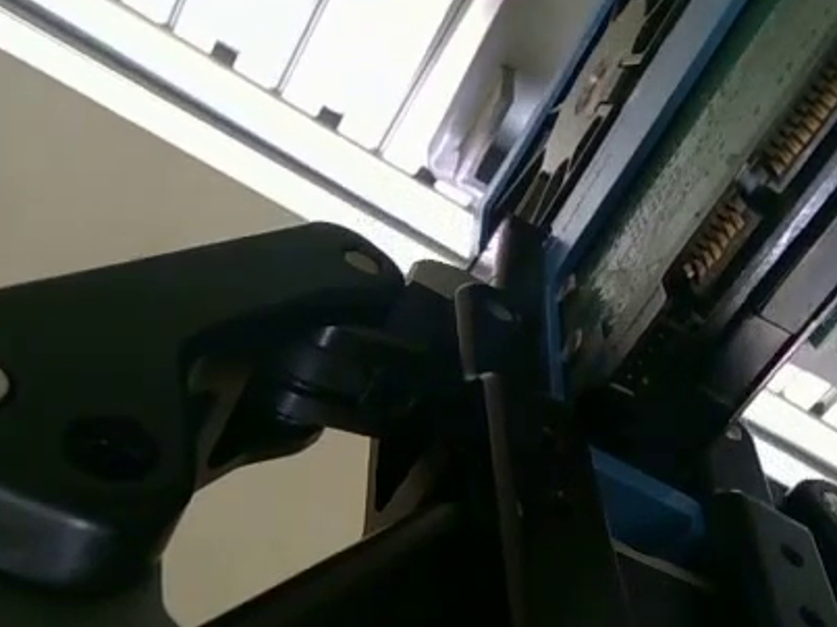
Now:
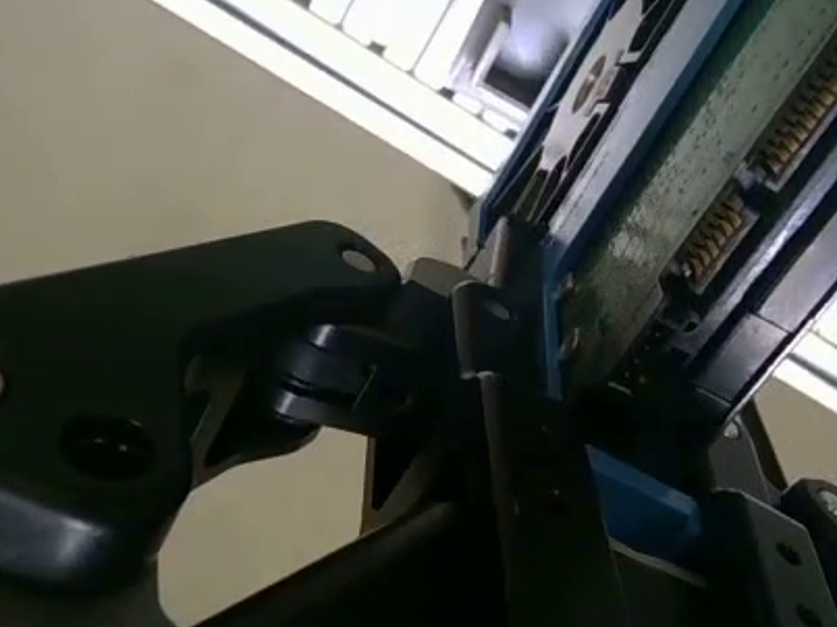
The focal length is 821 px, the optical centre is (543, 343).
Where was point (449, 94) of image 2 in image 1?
[429, 180]
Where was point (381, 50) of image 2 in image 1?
[335, 122]
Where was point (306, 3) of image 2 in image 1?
[230, 59]
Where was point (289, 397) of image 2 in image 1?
on the gripper
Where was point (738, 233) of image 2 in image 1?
moved
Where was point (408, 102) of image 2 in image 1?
[374, 190]
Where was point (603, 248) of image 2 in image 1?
moved
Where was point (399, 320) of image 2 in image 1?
on the gripper
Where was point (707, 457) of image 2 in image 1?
on the gripper
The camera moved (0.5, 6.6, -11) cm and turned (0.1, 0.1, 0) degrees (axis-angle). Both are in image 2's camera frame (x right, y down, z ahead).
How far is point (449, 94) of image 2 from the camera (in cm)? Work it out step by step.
In image 1: (429, 180)
Lens distortion: small
With the camera's turn undone = (429, 180) rotated by (-0.1, -0.1, 0) degrees = (428, 181)
Parallax in y = 181 − 94 = 87 px
Pixels from centre = 181 − 343 = -162 px
Depth = (focal length × move down − pixels from centre × move ahead) / parallax = (821 × 6.6 − (-162) × (-11)) / 87 = (5418.6 − 1782) / 87 = 3636.6 / 87 = 41.8 cm
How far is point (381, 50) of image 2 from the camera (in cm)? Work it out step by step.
In image 1: (335, 122)
Lens distortion: small
With the camera's turn undone = (335, 122) rotated by (-0.1, -0.1, 0) degrees = (334, 123)
Parallax in y = 123 − 50 = 73 px
Pixels from centre = 123 − 343 = -220 px
Depth = (focal length × move down − pixels from centre × move ahead) / parallax = (821 × 6.6 − (-220) × (-11)) / 73 = (5418.6 − 2420) / 73 = 2998.6 / 73 = 41.1 cm
